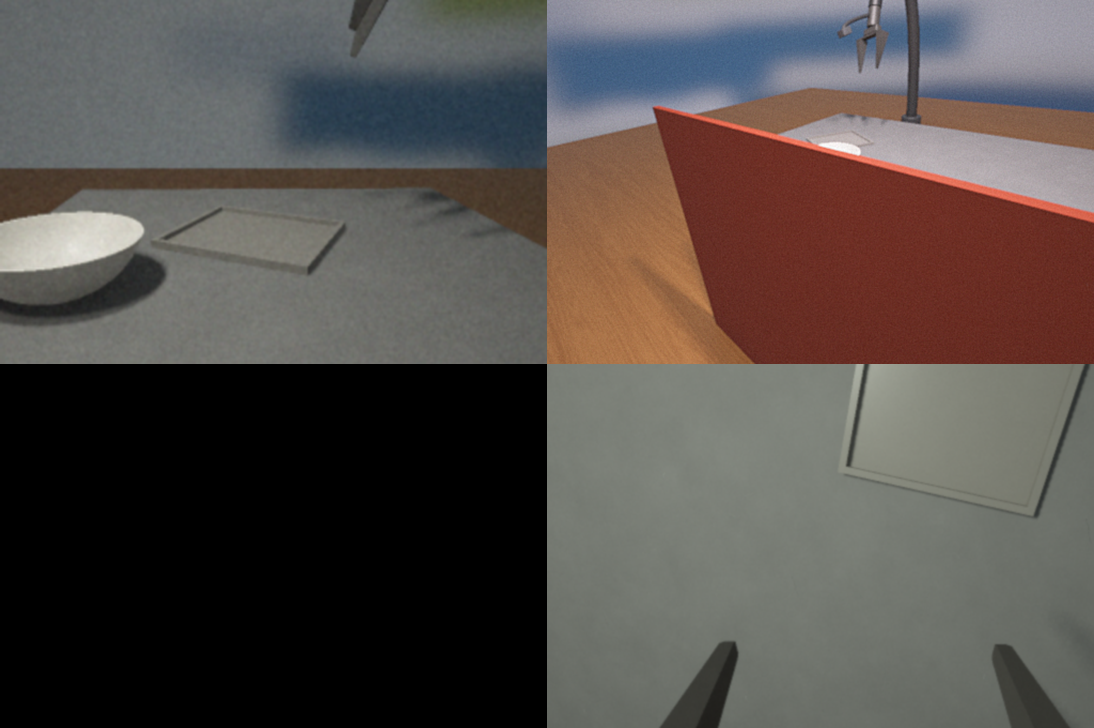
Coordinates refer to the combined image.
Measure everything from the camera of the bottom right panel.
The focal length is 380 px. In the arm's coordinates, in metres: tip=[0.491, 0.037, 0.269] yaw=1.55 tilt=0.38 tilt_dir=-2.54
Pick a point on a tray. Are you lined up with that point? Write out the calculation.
Tray: pixel (966, 392)
Where the gripper would land: (921, 508)
Error right in the image ≈ 0.036 m
Error up in the image ≈ 0.106 m
Image right, in the arm's axes = (cos(yaw), sin(yaw)) = (cos(1.55), sin(1.55)) = (0.021, 1.000)
Image up, in the arm's axes = (-sin(yaw), cos(yaw)) = (-1.000, 0.021)
Move = error right × image right + error up × image up = 0.036 × (0.021, 1.000) + 0.106 × (-1.000, 0.021) = (-0.105, 0.038) m
Goal = tip + move = (0.491, 0.037) + (-0.105, 0.038) = (0.386, 0.075) m
Distance to move = √((-0.105)² + 0.038²) = 0.112 m
Lined up (within 0.02 m)? 0.112 ≥ 0.02, so no
